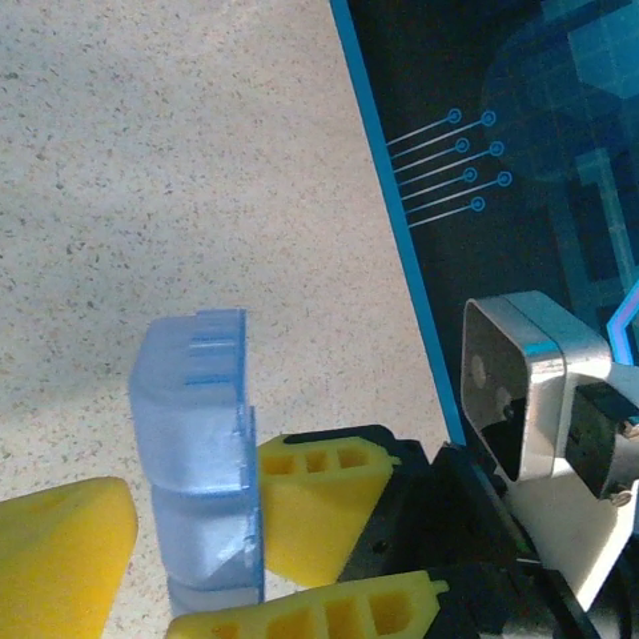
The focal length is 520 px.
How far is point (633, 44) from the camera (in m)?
0.525
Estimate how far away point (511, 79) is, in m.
0.587
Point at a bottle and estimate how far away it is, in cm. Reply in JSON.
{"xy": [192, 416], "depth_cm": 9.4}
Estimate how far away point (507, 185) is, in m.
0.609
